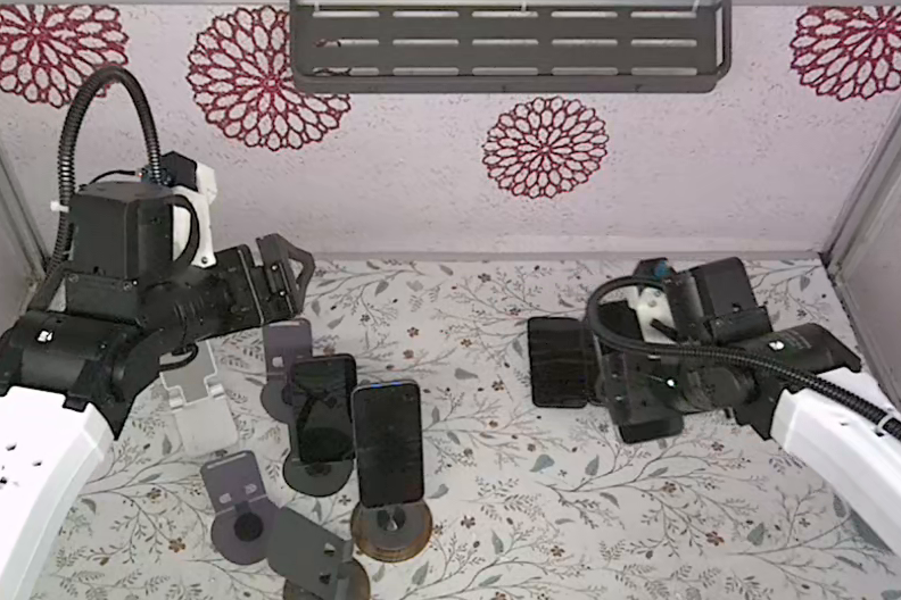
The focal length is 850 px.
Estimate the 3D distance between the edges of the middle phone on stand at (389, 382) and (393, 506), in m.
0.14
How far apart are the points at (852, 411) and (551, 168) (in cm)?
69.9
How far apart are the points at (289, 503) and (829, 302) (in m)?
0.80
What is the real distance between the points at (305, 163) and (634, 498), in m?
0.61
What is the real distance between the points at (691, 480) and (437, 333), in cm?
37.5
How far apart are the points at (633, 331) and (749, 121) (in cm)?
49.5
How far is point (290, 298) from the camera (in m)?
0.66
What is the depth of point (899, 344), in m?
1.16
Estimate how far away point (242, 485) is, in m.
0.92
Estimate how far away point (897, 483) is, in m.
0.51
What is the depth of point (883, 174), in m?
1.14
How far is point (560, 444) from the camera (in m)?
1.04
